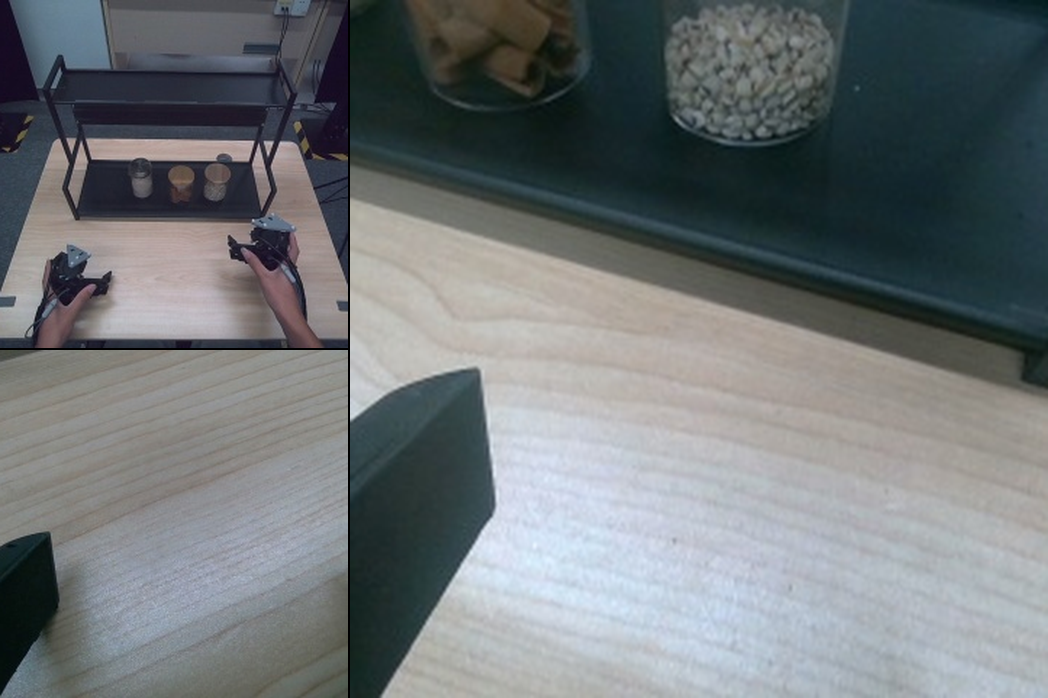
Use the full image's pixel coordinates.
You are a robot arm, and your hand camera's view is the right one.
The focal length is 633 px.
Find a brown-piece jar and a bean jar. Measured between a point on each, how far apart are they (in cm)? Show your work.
Brown-piece jar: at (496, 51), depth ≈ 21.8 cm
Bean jar: at (752, 68), depth ≈ 20.1 cm
Offset across the image ≈ 8.9 cm
Depth offset = 21.8 − 20.1 = 1.7 cm
Total distance = √(offset across the image² + depth offset²) = √(8.9² + 1.7²) = 9.1 cm
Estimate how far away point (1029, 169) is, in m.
0.220
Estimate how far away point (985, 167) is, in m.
0.221
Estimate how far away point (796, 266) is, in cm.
18.4
